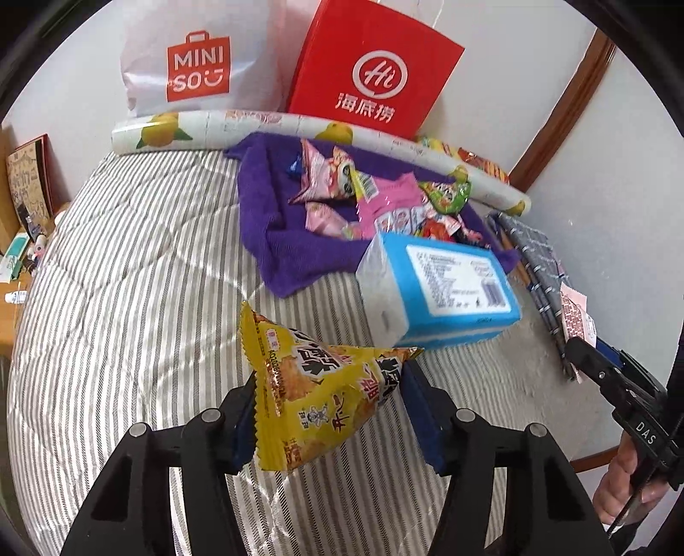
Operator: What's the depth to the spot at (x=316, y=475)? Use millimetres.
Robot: Roughly 146 millimetres.
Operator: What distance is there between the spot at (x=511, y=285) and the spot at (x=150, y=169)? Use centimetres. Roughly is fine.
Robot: Roughly 55 centimetres.
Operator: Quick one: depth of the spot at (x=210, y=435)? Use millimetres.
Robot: Roughly 62 millimetres.
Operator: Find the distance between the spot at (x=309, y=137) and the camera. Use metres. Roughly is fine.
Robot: Roughly 0.31 metres.
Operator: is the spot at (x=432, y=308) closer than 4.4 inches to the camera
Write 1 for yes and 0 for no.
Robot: 0
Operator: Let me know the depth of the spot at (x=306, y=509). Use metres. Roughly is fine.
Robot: Roughly 0.13 metres.
